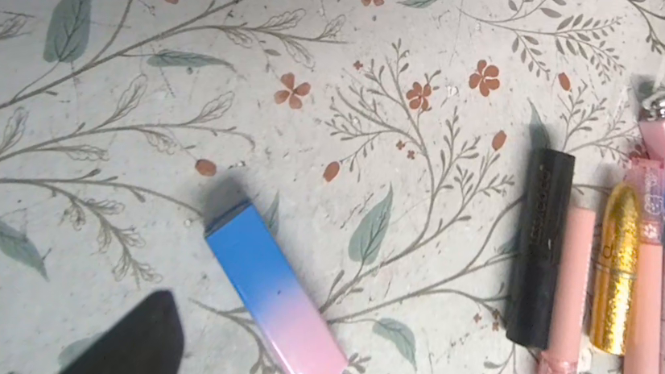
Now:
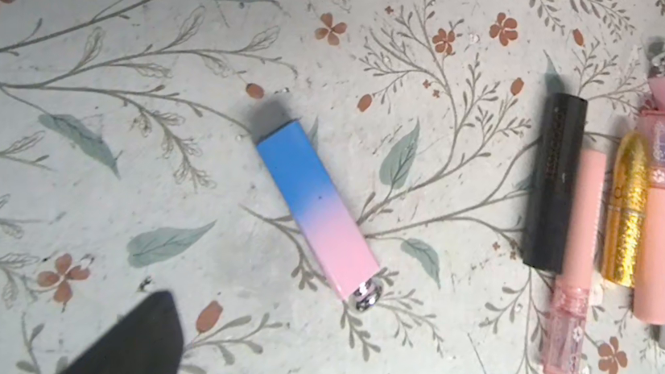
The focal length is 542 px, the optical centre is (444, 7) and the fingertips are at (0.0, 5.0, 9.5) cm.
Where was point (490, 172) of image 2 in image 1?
[470, 237]
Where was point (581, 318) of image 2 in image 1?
out of view
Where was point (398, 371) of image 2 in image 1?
out of view
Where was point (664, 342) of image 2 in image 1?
out of view
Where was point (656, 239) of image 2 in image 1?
[648, 299]
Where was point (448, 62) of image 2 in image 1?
[423, 119]
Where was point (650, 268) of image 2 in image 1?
[641, 331]
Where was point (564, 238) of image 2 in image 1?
[550, 307]
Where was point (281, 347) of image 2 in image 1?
out of view
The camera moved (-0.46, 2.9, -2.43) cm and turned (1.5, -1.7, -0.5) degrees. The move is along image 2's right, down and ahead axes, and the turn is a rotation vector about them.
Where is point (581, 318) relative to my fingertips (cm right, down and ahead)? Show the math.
Same point in image 1: out of view, so can't triangulate
Depth ≈ 26.0 cm
Right of the camera ≈ 6.6 cm
Down from the camera ≈ 14.0 cm
Offset = (right, down, depth) - fingertips = (6.6, 14.0, 26.0) - (0.0, 5.0, 9.5) = (6.6, 9.0, 16.5) cm
If I closed now, would that point be between the fingertips? no
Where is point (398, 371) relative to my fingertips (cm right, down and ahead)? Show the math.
Same point in image 1: out of view, so can't triangulate
Depth ≈ 23.9 cm
Right of the camera ≈ -2.0 cm
Down from the camera ≈ 15.0 cm
Offset = (right, down, depth) - fingertips = (-2.0, 15.0, 23.9) - (0.0, 5.0, 9.5) = (-2.0, 10.0, 14.4) cm
If I closed now, would that point be between the fingertips? no
